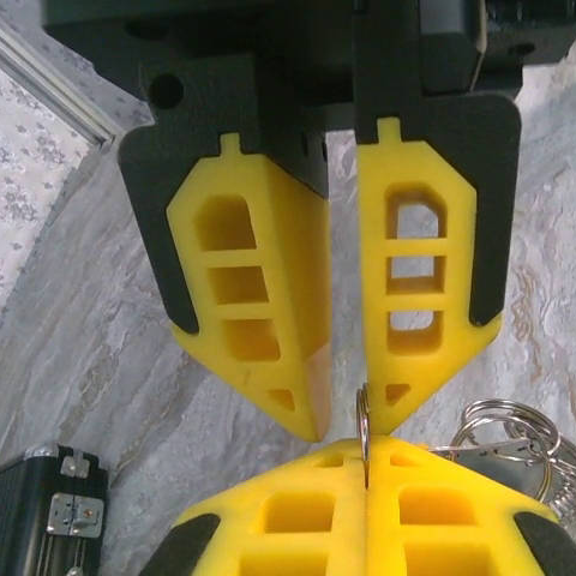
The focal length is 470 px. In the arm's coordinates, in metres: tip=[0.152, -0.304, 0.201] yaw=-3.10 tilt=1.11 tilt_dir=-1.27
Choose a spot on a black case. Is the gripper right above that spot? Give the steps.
Black case: pixel (35, 509)
Spot straight below the gripper: (537, 550)
Gap right in the picture ~ -0.305 m
Gap up in the picture ~ 0.029 m
Picture right, in the arm's axes = (cos(yaw), sin(yaw)) = (cos(-3.10), sin(-3.10)) = (-0.999, -0.042)
Picture up, in the arm's axes = (-sin(yaw), cos(yaw)) = (0.042, -0.999)
Move = gap right * picture right + gap up * picture up = -0.305 * (-0.999, -0.042) + 0.029 * (0.042, -0.999) = (0.306, -0.016) m
Goal = tip + move = (0.152, -0.304) + (0.306, -0.016) = (0.458, -0.320) m
Distance to move = sqrt(0.306**2 + (-0.016)**2) = 0.306 m
Lined up (within 0.02 m)? 0.306 >= 0.02, so no
